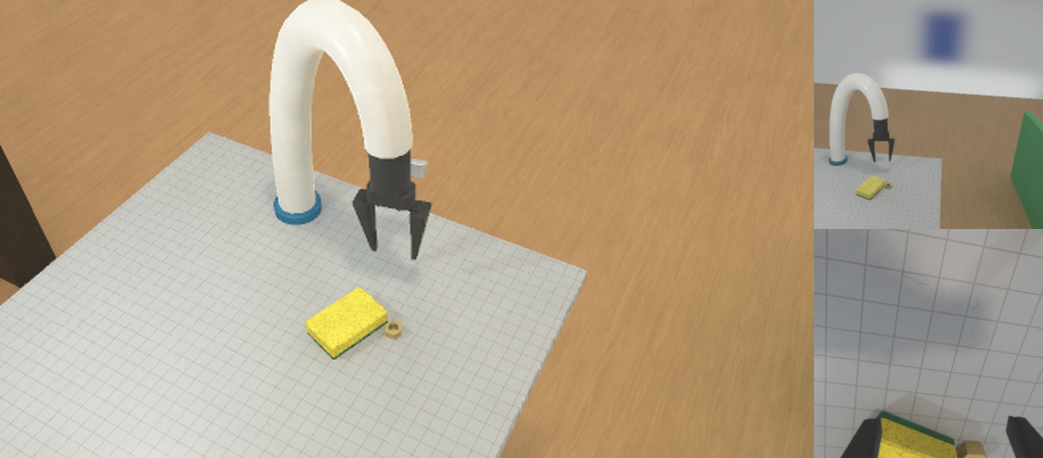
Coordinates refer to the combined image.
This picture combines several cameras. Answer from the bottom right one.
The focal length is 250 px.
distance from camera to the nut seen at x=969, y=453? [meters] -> About 0.221 m
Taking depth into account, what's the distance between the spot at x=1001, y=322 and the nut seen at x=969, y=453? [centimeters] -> About 11.9 cm
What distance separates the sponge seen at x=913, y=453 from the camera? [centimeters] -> About 19.3 cm
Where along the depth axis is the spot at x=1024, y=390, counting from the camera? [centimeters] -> About 20.7 cm
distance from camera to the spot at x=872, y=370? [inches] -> About 7.6 in
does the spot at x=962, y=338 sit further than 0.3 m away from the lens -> No
